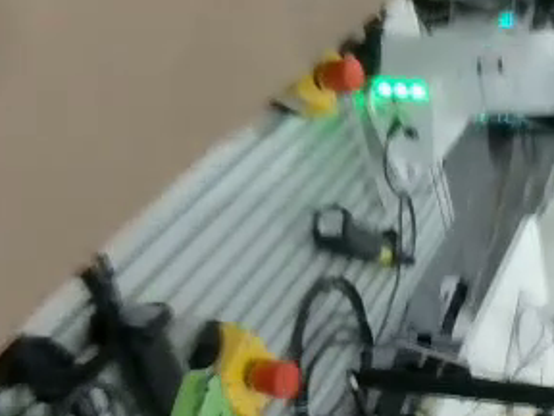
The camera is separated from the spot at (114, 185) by 42.8 cm.
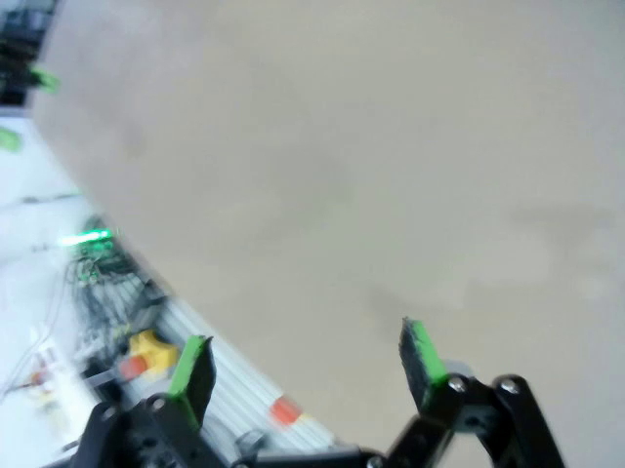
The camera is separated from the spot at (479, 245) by 22.9 cm.
